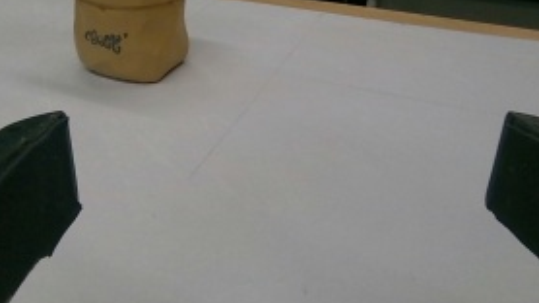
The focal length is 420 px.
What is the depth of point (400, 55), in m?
0.360
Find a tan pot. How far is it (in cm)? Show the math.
Position in the image: (128, 18)
Edge pixels: (74, 18), (183, 18)
Size in pixels = 183 - 74 = 109 px
True size ~ 7.7 cm
Distance from the camera = focal length * true size / size in pixels = 420 * 7.7 / 109 = 29.7 cm
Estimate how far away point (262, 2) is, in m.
0.517
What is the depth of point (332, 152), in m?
0.245
